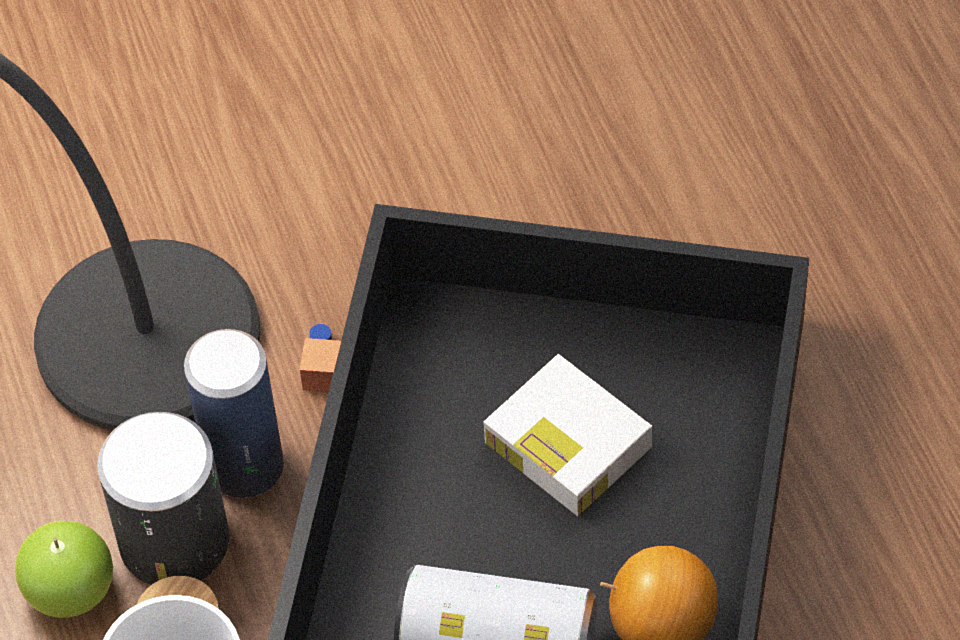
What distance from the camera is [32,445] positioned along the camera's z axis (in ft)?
6.819

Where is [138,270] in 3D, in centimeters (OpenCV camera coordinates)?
(-23.1, -3.3, 205.1)

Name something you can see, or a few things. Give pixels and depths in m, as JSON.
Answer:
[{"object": "can", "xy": [164, 497], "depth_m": 1.923}]

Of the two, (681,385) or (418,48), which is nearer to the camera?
(681,385)

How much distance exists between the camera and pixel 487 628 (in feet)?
6.277

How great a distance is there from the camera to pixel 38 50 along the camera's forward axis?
7.461ft

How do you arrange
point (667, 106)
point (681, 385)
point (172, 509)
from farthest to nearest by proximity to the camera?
point (667, 106) > point (681, 385) > point (172, 509)

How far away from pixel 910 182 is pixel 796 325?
210 millimetres

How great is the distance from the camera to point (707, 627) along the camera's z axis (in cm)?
192.9

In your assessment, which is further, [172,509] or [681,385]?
[681,385]

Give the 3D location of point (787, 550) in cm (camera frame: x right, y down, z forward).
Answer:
(20.4, 15.3, 201.1)

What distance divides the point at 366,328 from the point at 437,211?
9.6cm

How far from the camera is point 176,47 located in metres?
2.271

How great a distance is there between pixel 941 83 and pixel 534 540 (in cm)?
48.6

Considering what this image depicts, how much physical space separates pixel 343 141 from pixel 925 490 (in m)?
0.502

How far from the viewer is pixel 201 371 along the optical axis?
6.387 ft

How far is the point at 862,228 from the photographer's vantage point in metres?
2.155

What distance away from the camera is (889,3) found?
2269mm
